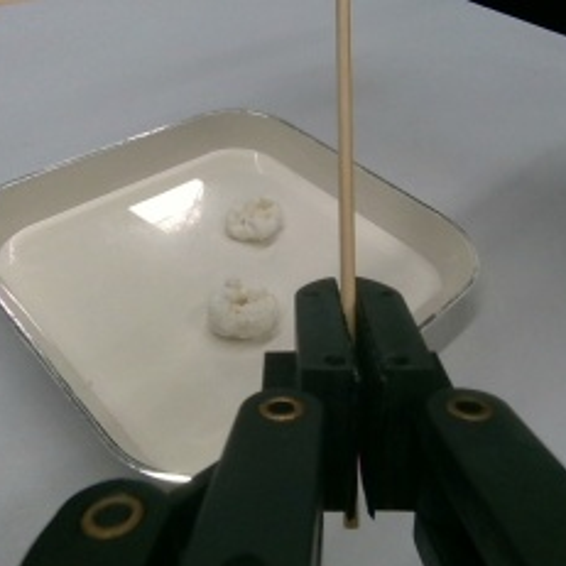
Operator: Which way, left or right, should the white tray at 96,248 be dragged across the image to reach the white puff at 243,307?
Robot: Right
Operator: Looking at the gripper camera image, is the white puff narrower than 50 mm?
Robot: Yes
